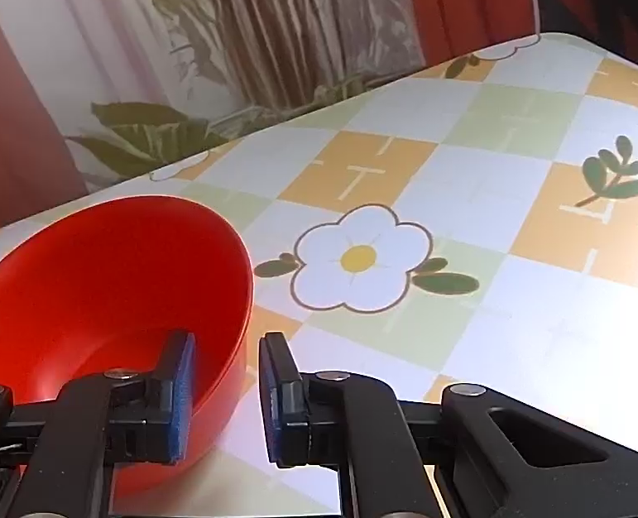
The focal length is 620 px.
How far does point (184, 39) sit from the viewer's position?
0.42 m

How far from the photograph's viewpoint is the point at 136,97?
17.19 inches

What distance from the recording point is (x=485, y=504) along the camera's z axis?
2.81 inches

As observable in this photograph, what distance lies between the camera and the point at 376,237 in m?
0.26

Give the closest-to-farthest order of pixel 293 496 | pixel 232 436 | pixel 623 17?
pixel 293 496 → pixel 232 436 → pixel 623 17

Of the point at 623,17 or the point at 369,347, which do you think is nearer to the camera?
the point at 369,347

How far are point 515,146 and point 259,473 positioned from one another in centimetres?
18.0

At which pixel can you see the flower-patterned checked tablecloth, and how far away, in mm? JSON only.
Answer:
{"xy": [544, 253], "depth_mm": 226}

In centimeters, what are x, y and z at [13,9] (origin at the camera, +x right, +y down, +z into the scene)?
(-20.8, -17.2, 36.4)

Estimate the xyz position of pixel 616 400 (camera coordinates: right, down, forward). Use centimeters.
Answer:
(9.7, 4.6, 17.9)

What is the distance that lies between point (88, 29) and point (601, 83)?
0.34m

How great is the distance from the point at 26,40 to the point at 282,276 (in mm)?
280

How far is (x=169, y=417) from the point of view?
0.308ft

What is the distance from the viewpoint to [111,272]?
0.664ft

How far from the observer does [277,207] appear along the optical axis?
28.5 centimetres

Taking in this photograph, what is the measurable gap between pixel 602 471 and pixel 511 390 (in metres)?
0.13

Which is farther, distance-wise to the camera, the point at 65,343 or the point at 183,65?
the point at 183,65

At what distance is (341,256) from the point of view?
25.2 cm
